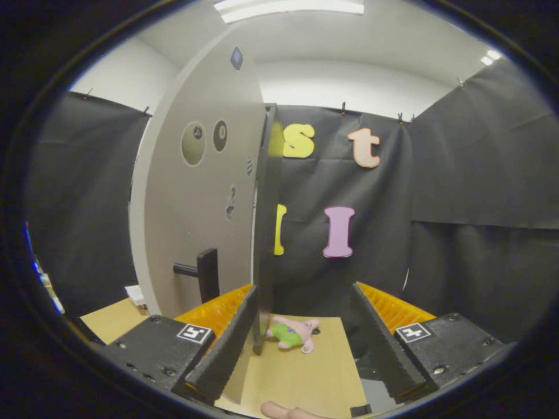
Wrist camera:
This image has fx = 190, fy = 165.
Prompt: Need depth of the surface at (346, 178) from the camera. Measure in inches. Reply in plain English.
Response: Depth: 40.6 in.

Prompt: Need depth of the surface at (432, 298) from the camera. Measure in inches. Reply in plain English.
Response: Depth: 24.9 in.

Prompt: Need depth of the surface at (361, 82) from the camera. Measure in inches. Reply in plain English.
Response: Depth: 42.5 in.

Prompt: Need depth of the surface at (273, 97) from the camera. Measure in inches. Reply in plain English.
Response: Depth: 45.9 in.

